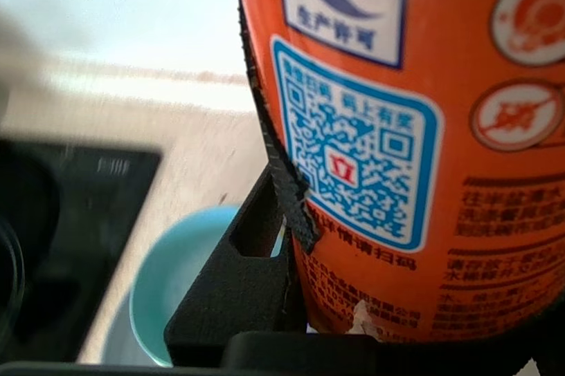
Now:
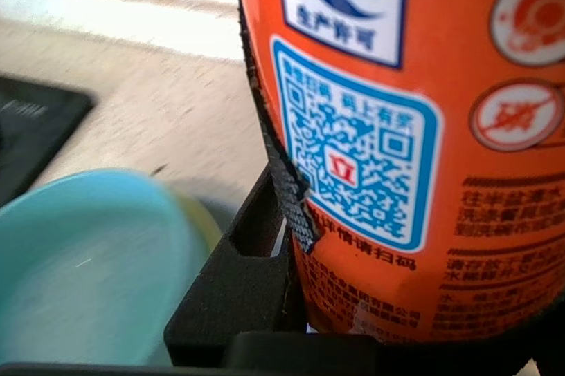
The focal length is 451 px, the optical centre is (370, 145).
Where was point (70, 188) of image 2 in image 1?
[203, 219]
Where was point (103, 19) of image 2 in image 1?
[155, 90]
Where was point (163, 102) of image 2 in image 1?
[213, 148]
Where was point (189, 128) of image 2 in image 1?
[236, 165]
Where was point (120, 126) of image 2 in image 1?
[187, 169]
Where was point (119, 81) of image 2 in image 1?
[175, 135]
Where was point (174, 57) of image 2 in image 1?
[211, 113]
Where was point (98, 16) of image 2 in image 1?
[151, 89]
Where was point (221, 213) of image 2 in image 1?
hidden
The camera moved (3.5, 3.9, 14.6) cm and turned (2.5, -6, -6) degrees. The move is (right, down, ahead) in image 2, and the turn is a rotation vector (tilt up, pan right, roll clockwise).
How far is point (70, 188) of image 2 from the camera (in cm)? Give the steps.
In image 1: (203, 219)
Lens distortion: small
With the camera's turn undone = (203, 219) rotated by (-2.5, 6, 6) degrees = (246, 222)
Parallax in x = 246 - 70 = 176 px
Pixels from centre = 246 - 370 = -124 px
Depth = (focal length × move right - pixels from centre × move ahead) / parallax = (451 × 3.5 - (-124) × 14.6) / 176 = (1578.5 - (-1810.4)) / 176 = 3388.9 / 176 = 19.3 cm
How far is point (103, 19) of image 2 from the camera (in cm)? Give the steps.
In image 1: (155, 90)
Lens distortion: small
With the camera's turn undone = (155, 90) rotated by (-2.5, 6, 6) degrees = (217, 93)
Parallax in x = 217 - 103 = 114 px
Pixels from centre = 217 - 370 = -153 px
Depth = (focal length × move right - pixels from centre × move ahead) / parallax = (451 × 3.5 - (-153) × 14.6) / 114 = (1578.5 - (-2233.8)) / 114 = 3812.3 / 114 = 33.4 cm
